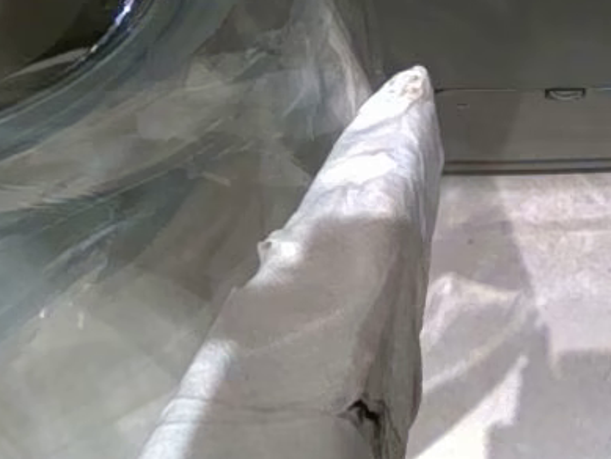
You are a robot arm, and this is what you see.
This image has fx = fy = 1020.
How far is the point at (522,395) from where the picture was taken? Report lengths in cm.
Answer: 68.4cm
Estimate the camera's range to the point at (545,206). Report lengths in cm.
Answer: 72.0cm
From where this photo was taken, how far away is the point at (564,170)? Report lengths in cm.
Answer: 70.7cm
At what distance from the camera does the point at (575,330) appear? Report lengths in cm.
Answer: 69.1cm
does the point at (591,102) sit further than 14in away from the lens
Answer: yes
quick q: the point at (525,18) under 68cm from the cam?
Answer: yes
